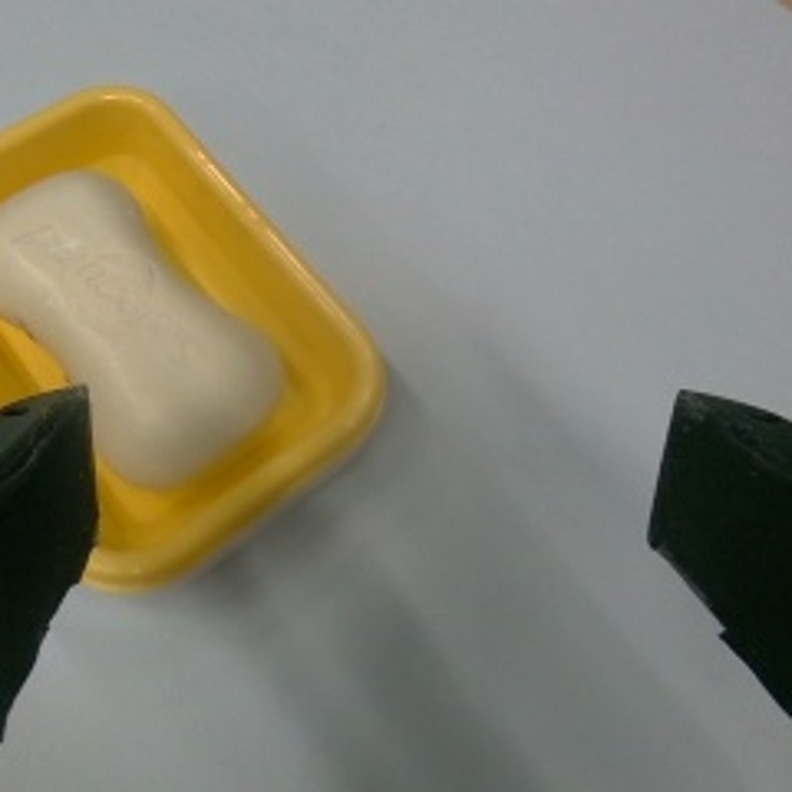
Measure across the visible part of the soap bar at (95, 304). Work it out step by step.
True size ≈ 8.7 cm
Opposite edges: (2, 206), (230, 445)
Apparent size = √((230 - 2)² + (445 - 206)²) = 330 px
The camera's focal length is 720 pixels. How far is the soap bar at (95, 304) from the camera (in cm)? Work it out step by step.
Distance from the camera = focal length · true size / apparent size = 720 · 8.7 / 330 = 19.0 cm
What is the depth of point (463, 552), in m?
0.202
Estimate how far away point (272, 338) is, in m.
0.205
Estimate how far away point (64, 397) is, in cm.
8.9
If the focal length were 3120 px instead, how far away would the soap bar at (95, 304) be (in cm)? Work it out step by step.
Distance from the camera = focal length · true size / apparent size = 3120 · 8.7 / 330 = 82.3 cm
